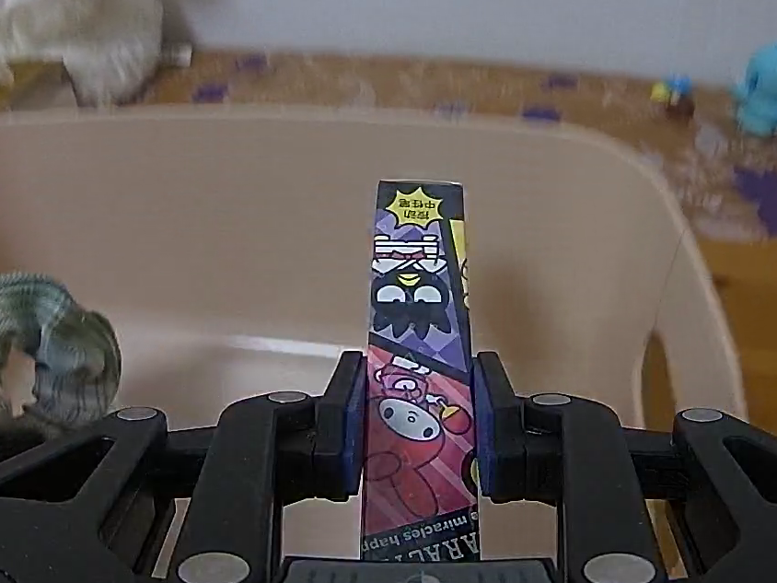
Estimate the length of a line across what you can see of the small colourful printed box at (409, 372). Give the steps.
True span ≈ 1.9 cm
Edge pixels: (367, 372), (469, 372)
Apparent span = 469 - 367 = 102 px
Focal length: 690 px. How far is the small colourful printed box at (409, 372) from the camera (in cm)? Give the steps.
Distance = focal length * true span / apparent span = 690 * 1.9 / 102 = 12.9 cm
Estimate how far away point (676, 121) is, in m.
0.47
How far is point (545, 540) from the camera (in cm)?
22.6
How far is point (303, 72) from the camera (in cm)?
53.8
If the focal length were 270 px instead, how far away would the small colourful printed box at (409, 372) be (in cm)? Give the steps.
Distance = focal length * true span / apparent span = 270 * 1.9 / 102 = 5.0 cm
